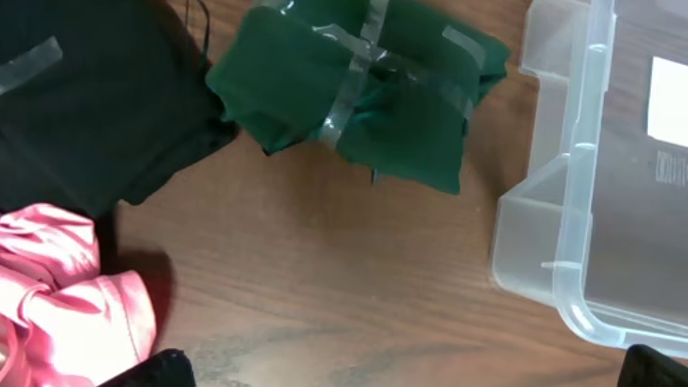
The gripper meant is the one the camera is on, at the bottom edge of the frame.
Would the crumpled glossy pink cloth near x=28, y=322 remain out ahead of the end effector after it moves 300 mm forward? Yes or no?
No.
Say whether the crumpled glossy pink cloth near x=28, y=322 is left of the gripper. Yes or no?
Yes.
